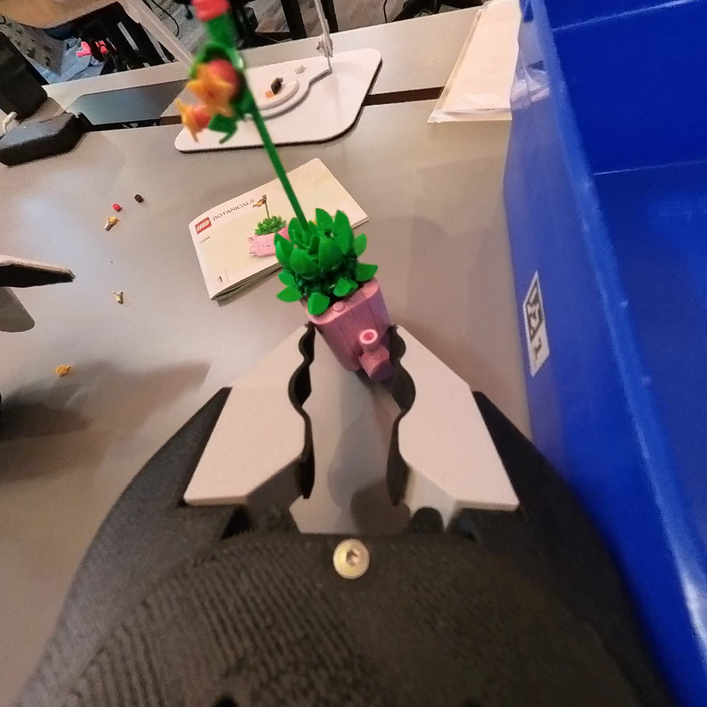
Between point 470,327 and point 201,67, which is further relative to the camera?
point 470,327

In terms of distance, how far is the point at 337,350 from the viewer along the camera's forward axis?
14.7cm

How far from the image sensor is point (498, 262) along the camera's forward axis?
18.7cm

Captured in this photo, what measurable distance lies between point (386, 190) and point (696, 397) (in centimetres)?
22.3

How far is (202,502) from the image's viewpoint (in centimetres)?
6.2

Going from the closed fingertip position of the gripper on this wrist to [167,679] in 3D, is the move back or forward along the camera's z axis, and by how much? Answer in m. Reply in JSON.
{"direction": "back", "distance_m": 0.114}

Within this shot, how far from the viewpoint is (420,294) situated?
0.625 ft

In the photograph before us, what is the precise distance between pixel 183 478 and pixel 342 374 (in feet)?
0.385

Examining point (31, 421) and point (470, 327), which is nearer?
point (470, 327)

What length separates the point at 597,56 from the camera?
0.490 feet

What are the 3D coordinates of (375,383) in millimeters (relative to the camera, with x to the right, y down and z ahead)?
(13, 18, 171)

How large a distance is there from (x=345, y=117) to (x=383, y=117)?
3.9 centimetres

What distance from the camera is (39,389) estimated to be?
0.755 ft

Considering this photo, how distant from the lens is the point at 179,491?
2.51 inches

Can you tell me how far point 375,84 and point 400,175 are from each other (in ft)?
0.509

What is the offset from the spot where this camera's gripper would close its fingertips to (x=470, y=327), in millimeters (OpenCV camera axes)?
(68, -1, 20)

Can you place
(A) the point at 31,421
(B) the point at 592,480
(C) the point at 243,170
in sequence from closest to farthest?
(B) the point at 592,480
(A) the point at 31,421
(C) the point at 243,170

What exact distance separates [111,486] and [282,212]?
23.0cm

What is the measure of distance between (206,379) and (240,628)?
178mm

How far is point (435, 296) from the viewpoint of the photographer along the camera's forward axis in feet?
0.615

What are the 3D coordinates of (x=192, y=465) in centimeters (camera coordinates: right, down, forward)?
(-3.7, 2.6, 6.9)

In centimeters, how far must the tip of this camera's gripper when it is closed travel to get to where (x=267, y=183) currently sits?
20.5

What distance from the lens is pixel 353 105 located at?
29.8cm

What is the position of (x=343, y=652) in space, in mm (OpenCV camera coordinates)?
(-1, 41, 40)

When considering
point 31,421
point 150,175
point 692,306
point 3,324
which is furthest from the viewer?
point 150,175

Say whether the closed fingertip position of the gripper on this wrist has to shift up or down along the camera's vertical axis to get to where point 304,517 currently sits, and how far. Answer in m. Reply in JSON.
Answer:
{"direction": "down", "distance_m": 0.097}

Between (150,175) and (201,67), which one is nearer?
(201,67)
